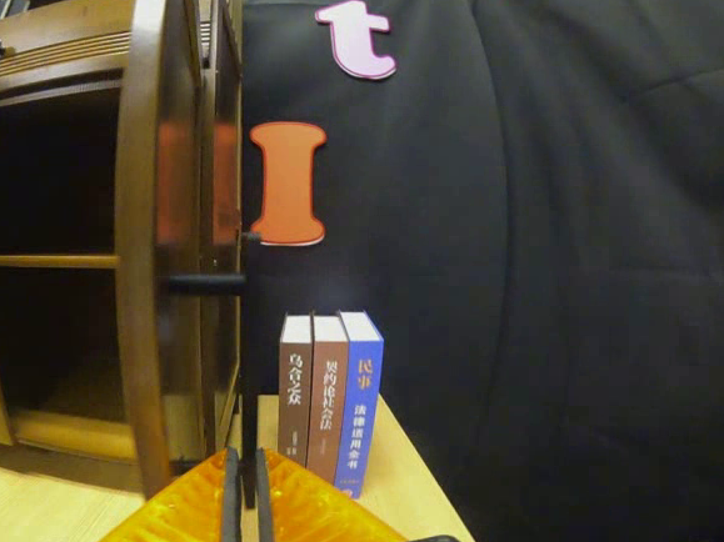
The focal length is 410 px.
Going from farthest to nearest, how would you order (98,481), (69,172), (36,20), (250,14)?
(250,14) > (69,172) > (98,481) > (36,20)

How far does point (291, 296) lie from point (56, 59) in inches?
27.50

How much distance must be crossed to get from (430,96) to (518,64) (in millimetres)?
291

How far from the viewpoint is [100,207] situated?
25.09 inches

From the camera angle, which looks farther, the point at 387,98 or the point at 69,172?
the point at 387,98

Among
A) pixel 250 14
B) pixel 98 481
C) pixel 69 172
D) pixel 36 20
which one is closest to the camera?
pixel 36 20

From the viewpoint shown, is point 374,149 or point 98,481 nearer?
point 98,481

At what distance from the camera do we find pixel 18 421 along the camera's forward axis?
37.0 cm

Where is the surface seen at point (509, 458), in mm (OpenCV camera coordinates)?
(429, 534, 895)

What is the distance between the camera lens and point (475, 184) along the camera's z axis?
919 mm

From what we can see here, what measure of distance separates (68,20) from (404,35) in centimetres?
82.0

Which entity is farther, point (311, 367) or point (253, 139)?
point (253, 139)

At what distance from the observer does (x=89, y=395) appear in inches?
20.28

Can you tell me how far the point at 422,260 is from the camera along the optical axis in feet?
3.003

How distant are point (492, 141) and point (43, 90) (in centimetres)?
93.1

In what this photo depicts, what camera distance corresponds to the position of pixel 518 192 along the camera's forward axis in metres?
0.919

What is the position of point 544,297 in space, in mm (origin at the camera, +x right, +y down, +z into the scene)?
(439, 69, 875)

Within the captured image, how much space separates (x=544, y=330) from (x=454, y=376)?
10.01 inches

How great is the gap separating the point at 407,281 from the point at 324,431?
515 mm

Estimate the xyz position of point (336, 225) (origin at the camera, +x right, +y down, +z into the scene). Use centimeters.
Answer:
(-5.3, -11.3, 87.9)

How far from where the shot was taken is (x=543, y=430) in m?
0.842

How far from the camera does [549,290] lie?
0.865m

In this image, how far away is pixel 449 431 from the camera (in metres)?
0.964
